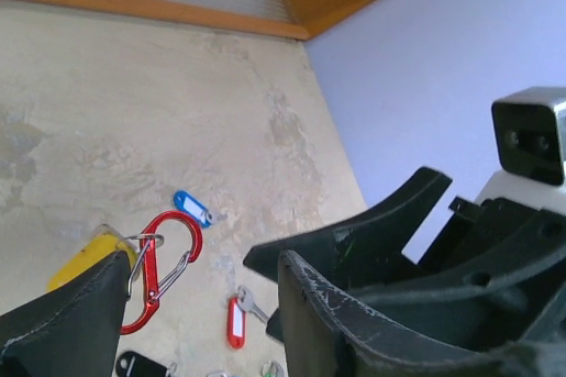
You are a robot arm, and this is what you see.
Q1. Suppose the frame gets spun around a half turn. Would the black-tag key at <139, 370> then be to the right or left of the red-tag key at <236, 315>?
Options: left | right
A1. right

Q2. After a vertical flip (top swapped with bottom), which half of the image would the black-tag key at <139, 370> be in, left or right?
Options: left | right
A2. left

